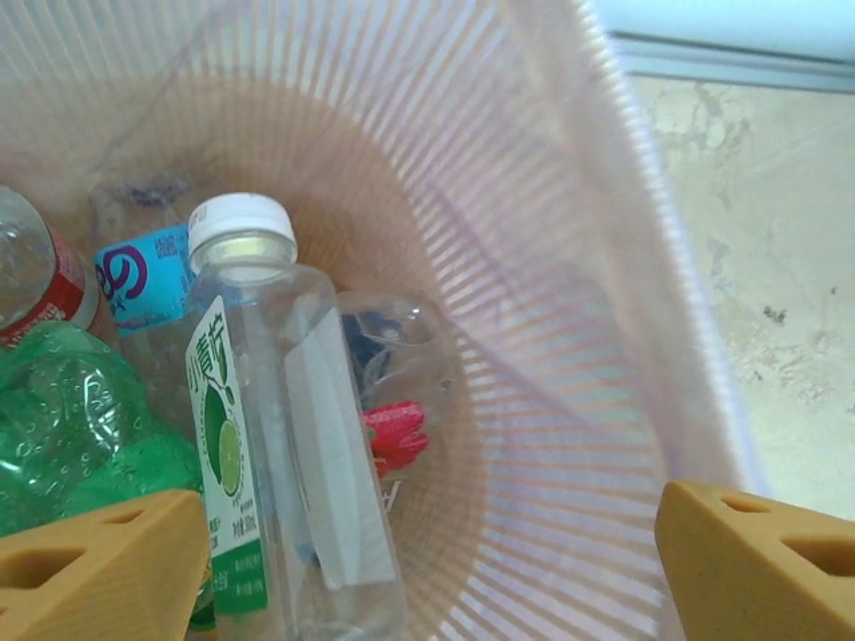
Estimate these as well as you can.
- How far to the left or right of where the gripper is pointing is the blue-labelled bottle at (140, 274) in cm?
= left: 11.8
- Relative to the hand, does the red-labelled bottle at (27, 274) fall on the left or right?
= left
- Which of the dimpled green bottle at (60, 434) and the white-capped bottle at (267, 454) sits nearer to my fingertips?
= white-capped bottle
- How far is the red-labelled bottle at (27, 274) displaced vertically from the end effector's aim, in the end effector frame in cm?
= up: 0.4
- Project the fingertip-to-red-labelled bottle at (27, 274) vector onto the approach axis: how long is it in cm?
= 10.3
